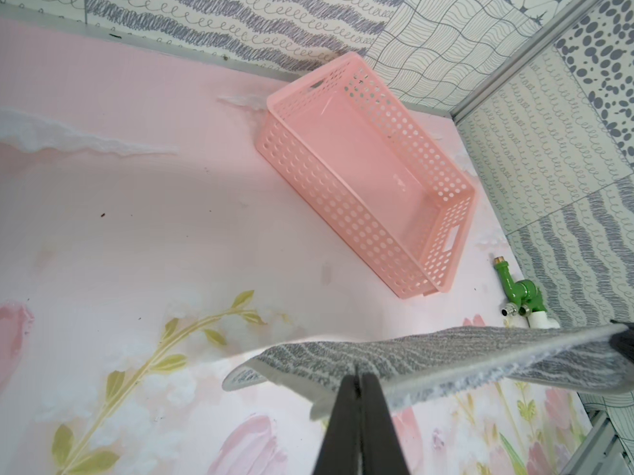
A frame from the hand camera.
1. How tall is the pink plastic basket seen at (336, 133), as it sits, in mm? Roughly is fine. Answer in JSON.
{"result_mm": 83}
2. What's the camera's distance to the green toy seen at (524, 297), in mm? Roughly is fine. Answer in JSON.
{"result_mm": 649}
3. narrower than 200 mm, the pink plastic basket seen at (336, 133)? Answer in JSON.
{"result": false}
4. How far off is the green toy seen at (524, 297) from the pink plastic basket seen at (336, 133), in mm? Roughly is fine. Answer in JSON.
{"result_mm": 475}
